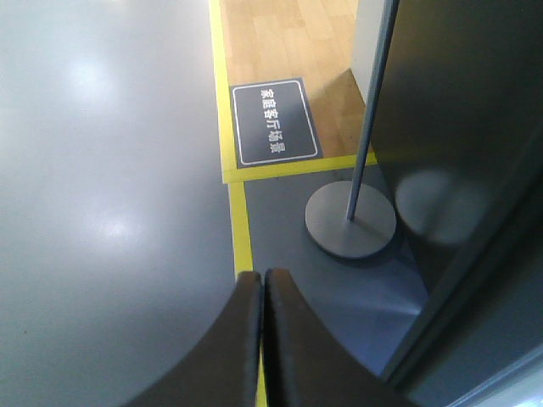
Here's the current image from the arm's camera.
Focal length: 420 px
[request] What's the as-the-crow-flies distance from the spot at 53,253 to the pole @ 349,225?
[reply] About 913 millimeters.
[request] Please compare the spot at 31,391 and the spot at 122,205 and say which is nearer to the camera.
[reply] The spot at 31,391 is the nearer one.
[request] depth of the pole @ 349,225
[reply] 1222 millimeters or so.
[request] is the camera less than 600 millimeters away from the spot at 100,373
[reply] no
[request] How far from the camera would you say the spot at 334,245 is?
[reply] Close to 1192 millimeters.
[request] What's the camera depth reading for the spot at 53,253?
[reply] About 1294 millimeters from the camera.
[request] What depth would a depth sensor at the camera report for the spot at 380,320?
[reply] I'd estimate 1090 millimeters.
